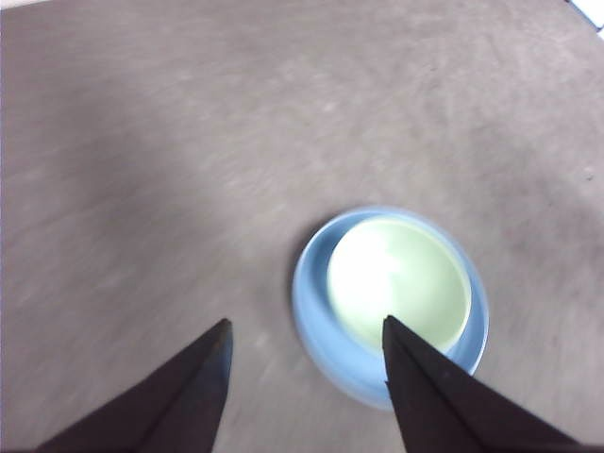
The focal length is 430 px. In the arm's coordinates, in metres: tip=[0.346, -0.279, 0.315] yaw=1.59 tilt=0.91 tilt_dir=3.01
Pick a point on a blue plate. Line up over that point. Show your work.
Blue plate: pixel (311, 303)
Where the gripper would land: (248, 432)
Offset right in the image ≈ 0.053 m
Offset up in the image ≈ 0.111 m
Image right, in the arm's axes = (cos(yaw), sin(yaw)) = (cos(1.59), sin(1.59)) = (-0.019, 1.000)
Image up, in the arm's axes = (-sin(yaw), cos(yaw)) = (-1.000, -0.019)
Move = offset right · image right + offset up · image up = 0.053 · (-0.019, 1.000) + 0.111 · (-1.000, -0.019) = (-0.112, 0.051) m
New position = tip + move = (0.346, -0.279) + (-0.112, 0.051) = (0.234, -0.228) m
Length of the move = √((-0.112)² + 0.051²) = 0.123 m
Lined up to begin with (within 0.02 m)? 0.123 ≥ 0.02, so no
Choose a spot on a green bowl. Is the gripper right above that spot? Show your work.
Green bowl: pixel (398, 281)
Where the gripper would land: (248, 432)
Offset right in the image ≈ 0.149 m
Offset up in the image ≈ 0.145 m
Image right, in the arm's axes = (cos(yaw), sin(yaw)) = (cos(1.59), sin(1.59)) = (-0.019, 1.000)
Image up, in the arm's axes = (-sin(yaw), cos(yaw)) = (-1.000, -0.019)
Move = offset right · image right + offset up · image up = 0.149 · (-0.019, 1.000) + 0.145 · (-1.000, -0.019) = (-0.148, 0.146) m
New position = tip + move = (0.346, -0.279) + (-0.148, 0.146) = (0.198, -0.133) m
Length of the move = √((-0.148)² + 0.146²) = 0.208 m
Lined up (within 0.02 m)? 0.208 ≥ 0.02, so no
